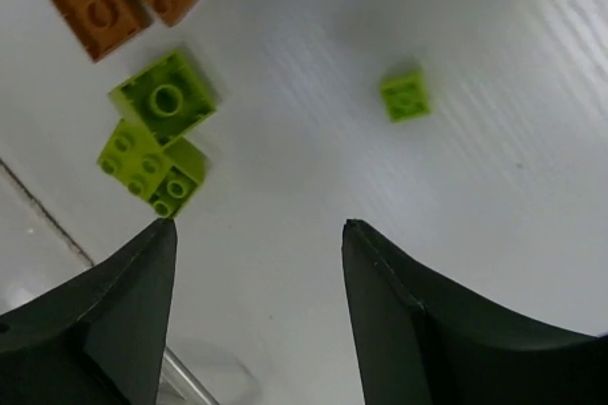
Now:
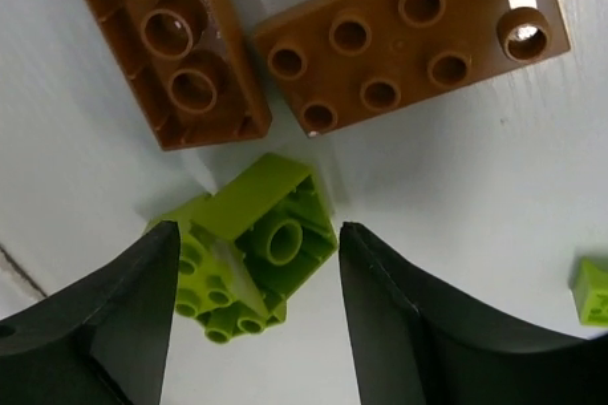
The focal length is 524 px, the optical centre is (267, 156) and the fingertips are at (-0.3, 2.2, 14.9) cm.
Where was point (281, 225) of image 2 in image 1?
[160, 88]
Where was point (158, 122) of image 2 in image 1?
[86, 43]
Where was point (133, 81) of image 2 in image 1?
[66, 18]
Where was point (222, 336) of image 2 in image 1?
[164, 208]
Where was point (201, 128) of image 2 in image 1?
[110, 41]
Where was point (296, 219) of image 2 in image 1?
[173, 84]
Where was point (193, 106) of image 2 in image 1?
[101, 26]
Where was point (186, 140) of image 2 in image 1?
[101, 49]
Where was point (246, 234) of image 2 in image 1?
[139, 100]
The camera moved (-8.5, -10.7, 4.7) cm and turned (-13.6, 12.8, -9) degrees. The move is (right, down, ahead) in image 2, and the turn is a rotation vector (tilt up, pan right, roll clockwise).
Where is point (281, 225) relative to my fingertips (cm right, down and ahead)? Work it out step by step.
Same point in image 1: (160, 88)
Lens distortion: small
Without the rotation = (160, 88) rotated by (13.6, -12.8, 9) degrees = (42, -85)
Shift in y = -85 - 225 = -310 px
Pixels from centre = -85 - 156 = -241 px
Depth = (focal length * move down - pixels from centre * move ahead) / shift = (524 * (-10.7) - (-241) * 4.7) / (-310) = (-5606.8 - (-1132.7)) / (-310) = -4474.1 / (-310) = 14.4 cm
Right of the camera = (x - centre x) * depth / focal length = (281 - 267) * 14.4 / 524 = 0.4 cm
Down from the camera = (y - centre y) * depth / focal length = (225 - 156) * 14.4 / 524 = 1.9 cm
Offset = (right, down, depth) - fingertips = (0.4, 1.9, 14.4) - (-0.3, 2.2, 14.9) = (0.7, -0.3, -0.5) cm
Is that point where the fingertips would close? yes
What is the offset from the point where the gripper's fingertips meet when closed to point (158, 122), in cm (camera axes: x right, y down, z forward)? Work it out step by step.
Same point in image 1: (86, 43)
Lens distortion: small
Without the rotation = (86, 43) rotated by (13.6, -12.8, 9) degrees = (-49, -164)
Shift in y = -164 - 122 = -286 px
Pixels from centre = -164 - 156 = -320 px
Depth = (focal length * move down - pixels from centre * move ahead) / shift = (524 * (-10.7) - (-320) * 4.7) / (-286) = (-5606.8 - (-1504)) / (-286) = -4102.8 / (-286) = 14.3 cm
Right of the camera = (x - centre x) * depth / focal length = (158 - 267) * 14.3 / 524 = -3.0 cm
Down from the camera = (y - centre y) * depth / focal length = (122 - 156) * 14.3 / 524 = -0.9 cm
Offset = (right, down, depth) - fingertips = (-3.0, -0.9, 14.3) - (-0.3, 2.2, 14.9) = (-2.7, -3.1, -0.6) cm
Is that point where the fingertips would close? no
